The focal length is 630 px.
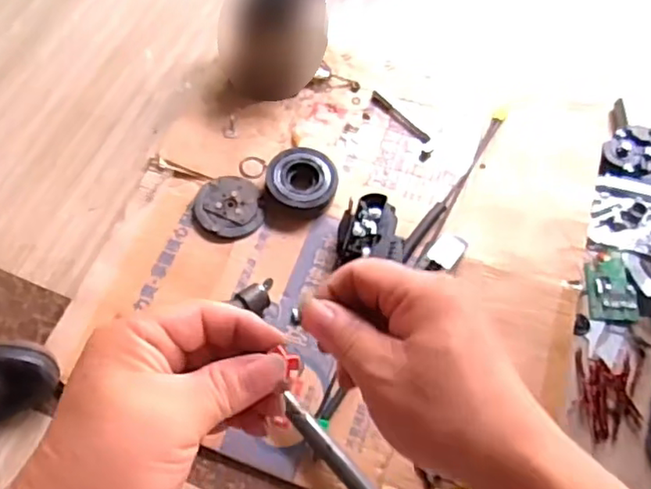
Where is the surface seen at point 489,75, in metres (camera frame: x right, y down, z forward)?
(0.270, -0.283, 1.092)

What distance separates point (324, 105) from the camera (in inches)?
40.82

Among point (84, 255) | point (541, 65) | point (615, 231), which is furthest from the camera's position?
point (541, 65)

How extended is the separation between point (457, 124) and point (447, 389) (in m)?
0.818

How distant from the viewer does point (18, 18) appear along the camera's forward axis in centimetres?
113.0

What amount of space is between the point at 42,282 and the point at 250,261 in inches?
11.69

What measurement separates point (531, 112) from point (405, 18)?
297 millimetres

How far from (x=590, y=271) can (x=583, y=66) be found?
0.402m

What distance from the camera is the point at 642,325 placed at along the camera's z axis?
2.921ft

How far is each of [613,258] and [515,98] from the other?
299mm

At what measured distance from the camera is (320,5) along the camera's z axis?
0.986m

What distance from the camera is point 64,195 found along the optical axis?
36.28 inches

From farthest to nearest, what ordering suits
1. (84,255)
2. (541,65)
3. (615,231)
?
(541,65) > (615,231) > (84,255)

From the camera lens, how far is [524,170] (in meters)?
0.983

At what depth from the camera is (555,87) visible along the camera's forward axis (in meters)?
1.078

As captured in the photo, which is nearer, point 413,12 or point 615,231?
point 615,231

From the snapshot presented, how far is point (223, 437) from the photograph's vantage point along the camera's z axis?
0.758 meters

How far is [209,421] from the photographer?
0.843 feet

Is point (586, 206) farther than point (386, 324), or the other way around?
point (586, 206)

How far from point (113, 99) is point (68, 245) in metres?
0.284

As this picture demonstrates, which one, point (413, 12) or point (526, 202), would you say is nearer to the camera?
point (526, 202)

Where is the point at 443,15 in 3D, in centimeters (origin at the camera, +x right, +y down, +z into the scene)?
(20.9, -41.6, 117.5)

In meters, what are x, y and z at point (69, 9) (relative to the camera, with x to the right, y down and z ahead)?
(-0.489, -0.448, 1.148)
